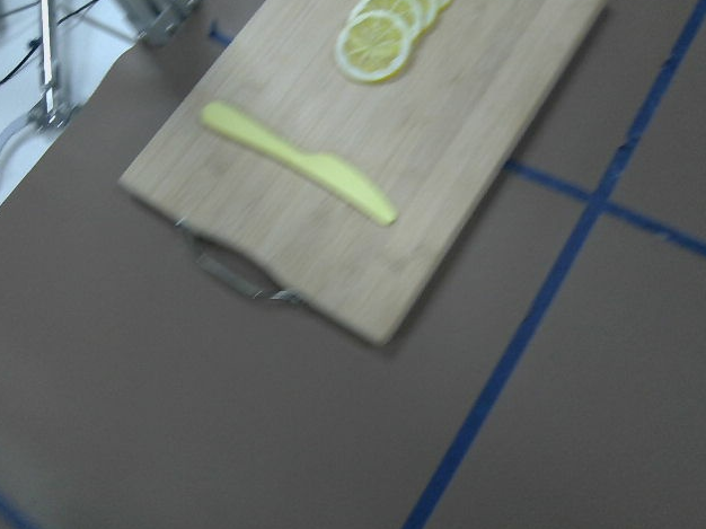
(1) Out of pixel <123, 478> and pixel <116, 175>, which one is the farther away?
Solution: Pixel <116, 175>.
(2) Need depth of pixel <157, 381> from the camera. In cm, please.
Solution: 37.3 centimeters.
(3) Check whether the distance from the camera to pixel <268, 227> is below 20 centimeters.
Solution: No.
